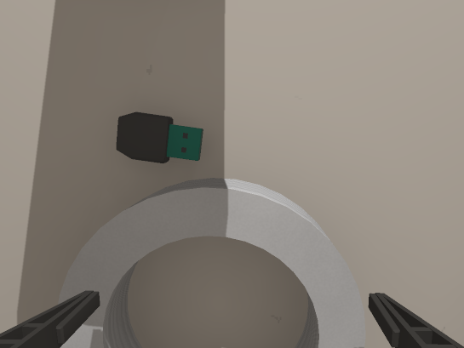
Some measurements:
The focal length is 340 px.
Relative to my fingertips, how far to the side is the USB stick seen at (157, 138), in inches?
1.1in left
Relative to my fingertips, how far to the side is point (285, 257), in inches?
0.7in right
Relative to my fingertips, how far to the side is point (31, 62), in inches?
3.0in left
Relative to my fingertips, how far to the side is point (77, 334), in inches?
2.2in left
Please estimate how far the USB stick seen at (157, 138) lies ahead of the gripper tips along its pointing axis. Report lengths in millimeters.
23mm
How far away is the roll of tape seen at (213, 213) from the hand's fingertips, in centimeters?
2.8cm
